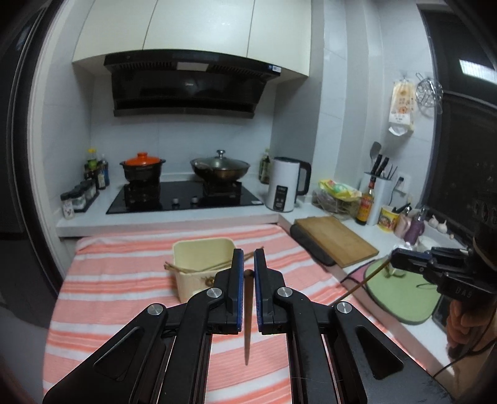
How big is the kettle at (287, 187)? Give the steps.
Physical span ~ 24.5 cm
Endpoints: (284, 212), (292, 158)
Span in the image = sqrt((292 - 284)**2 + (212 - 158)**2) = 55 px
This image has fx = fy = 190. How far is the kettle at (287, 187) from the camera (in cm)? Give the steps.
Depth = focal length * physical span / span in the image = 190 * 24.5 / 55 = 84.6 cm
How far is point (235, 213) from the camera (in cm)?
82.8
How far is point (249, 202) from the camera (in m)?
0.94
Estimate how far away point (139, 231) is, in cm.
64.3
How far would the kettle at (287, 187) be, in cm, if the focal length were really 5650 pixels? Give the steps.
Depth = focal length * physical span / span in the image = 5650 * 24.5 / 55 = 2516.8 cm
